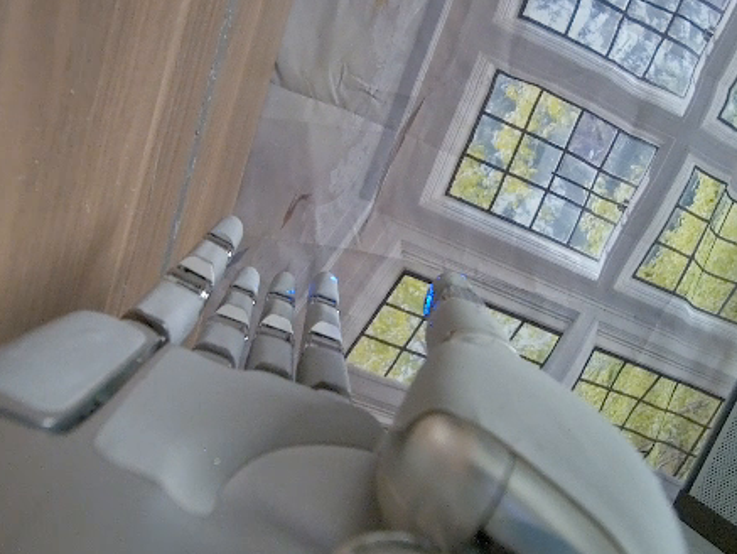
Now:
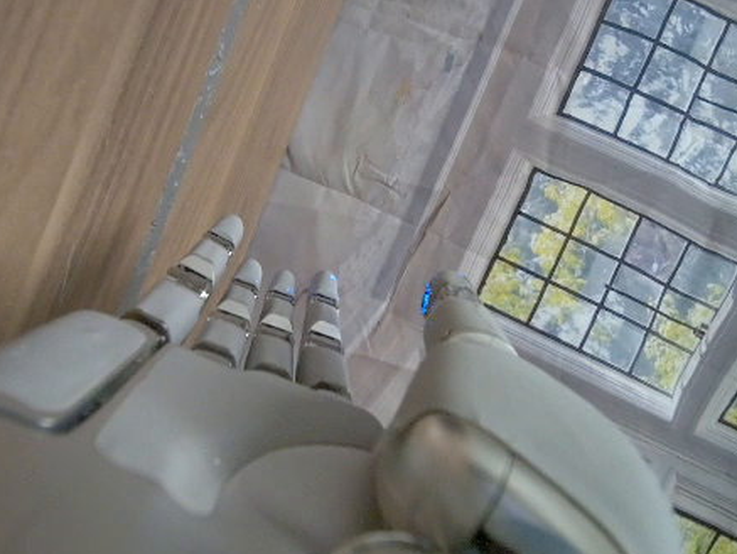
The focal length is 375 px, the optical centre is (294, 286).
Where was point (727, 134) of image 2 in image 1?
[655, 30]
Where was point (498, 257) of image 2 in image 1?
[466, 154]
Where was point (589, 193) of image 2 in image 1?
[542, 91]
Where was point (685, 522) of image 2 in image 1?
[602, 356]
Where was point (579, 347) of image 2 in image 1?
[529, 226]
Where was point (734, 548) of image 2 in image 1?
[636, 371]
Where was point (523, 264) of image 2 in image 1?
[486, 159]
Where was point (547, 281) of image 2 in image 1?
[505, 172]
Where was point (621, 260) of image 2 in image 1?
[565, 150]
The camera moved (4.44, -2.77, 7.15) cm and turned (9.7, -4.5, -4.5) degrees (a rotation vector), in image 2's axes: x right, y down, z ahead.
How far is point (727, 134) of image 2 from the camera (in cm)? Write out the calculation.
Match in image 1: (655, 30)
Lens distortion: small, but non-square pixels can throw off triangulation
Depth by eye ≈ 43.6 cm
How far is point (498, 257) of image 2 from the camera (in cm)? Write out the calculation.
Match in image 1: (466, 154)
Lens distortion: small, but non-square pixels can throw off triangulation
Depth by eye ≈ 45.3 cm
